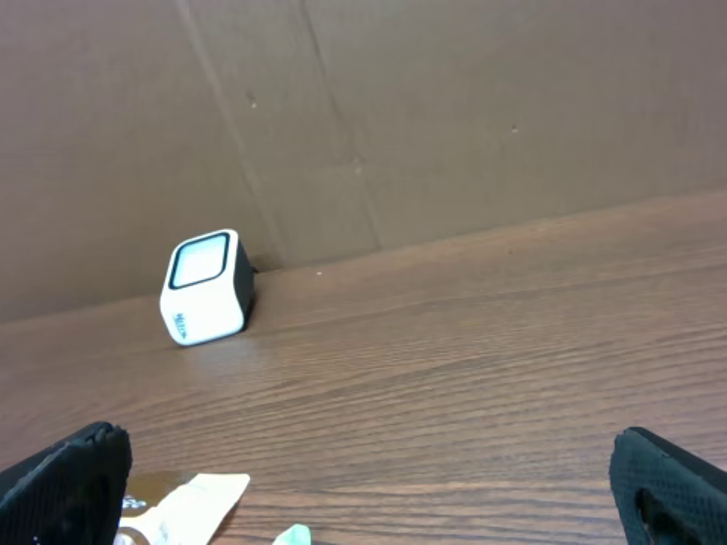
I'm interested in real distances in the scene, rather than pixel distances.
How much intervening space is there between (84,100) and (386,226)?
43.3 centimetres

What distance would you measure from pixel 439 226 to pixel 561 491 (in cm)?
40.4

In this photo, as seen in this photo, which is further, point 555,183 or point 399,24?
point 555,183

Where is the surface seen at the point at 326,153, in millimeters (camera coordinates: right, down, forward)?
(-46, -150, 620)

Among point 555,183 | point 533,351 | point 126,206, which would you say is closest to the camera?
point 533,351

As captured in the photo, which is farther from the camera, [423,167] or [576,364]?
[423,167]

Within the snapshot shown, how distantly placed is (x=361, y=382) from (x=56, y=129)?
575 mm

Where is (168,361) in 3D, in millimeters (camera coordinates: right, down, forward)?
(-220, 100, 563)

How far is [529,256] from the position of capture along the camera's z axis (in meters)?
0.526

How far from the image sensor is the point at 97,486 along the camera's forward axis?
87 mm

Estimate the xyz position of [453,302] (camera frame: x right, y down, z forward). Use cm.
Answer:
(9.1, 3.0, 49.3)

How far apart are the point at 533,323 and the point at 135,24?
0.566 meters

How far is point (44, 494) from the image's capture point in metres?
0.073

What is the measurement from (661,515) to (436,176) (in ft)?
1.807

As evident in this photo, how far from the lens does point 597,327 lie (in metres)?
0.391

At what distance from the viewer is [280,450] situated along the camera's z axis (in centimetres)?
37.7

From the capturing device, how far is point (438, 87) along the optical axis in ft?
1.816

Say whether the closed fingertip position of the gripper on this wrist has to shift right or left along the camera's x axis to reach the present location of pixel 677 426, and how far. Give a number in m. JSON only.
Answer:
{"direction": "right", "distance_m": 0.187}

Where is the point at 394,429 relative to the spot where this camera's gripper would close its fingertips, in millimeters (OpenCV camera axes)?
(20, 80, 265)

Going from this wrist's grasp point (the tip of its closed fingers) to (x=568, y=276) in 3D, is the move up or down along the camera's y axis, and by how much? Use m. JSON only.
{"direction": "up", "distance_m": 0.031}

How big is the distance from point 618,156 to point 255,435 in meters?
0.485

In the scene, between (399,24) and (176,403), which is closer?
(176,403)

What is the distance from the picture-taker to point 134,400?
1.668 feet

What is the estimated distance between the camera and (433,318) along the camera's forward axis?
475mm

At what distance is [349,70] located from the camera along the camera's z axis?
0.564m

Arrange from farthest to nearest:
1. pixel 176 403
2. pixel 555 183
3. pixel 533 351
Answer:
pixel 555 183 > pixel 176 403 > pixel 533 351

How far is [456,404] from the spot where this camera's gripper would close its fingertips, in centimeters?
28.3
